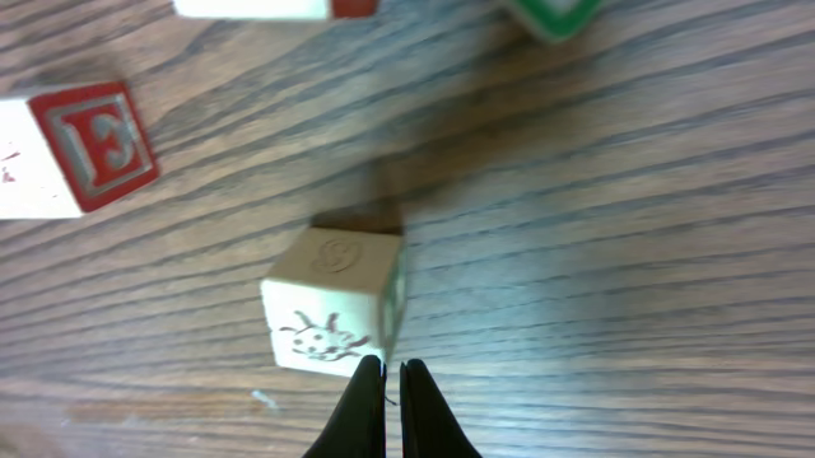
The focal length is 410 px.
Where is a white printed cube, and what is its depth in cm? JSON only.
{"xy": [333, 286], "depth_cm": 10.4}
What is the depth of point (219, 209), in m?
0.131
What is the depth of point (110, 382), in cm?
18.8
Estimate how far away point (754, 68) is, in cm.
8.7
